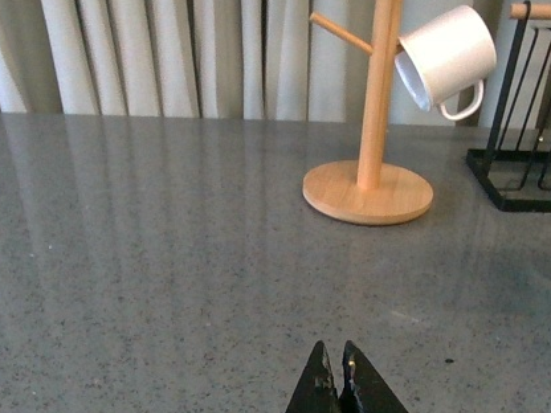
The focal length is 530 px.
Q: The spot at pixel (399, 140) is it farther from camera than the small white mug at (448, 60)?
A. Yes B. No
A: A
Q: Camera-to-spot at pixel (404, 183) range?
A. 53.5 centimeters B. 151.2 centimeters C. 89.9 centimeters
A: A
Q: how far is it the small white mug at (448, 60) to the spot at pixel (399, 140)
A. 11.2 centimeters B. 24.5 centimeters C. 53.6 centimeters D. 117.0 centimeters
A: B
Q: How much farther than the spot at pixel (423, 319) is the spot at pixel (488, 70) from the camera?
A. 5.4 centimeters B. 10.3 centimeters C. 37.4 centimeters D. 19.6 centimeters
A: B
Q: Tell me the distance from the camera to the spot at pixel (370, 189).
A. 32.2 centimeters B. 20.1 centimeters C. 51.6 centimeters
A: C
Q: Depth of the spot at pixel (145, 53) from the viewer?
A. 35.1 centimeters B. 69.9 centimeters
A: B
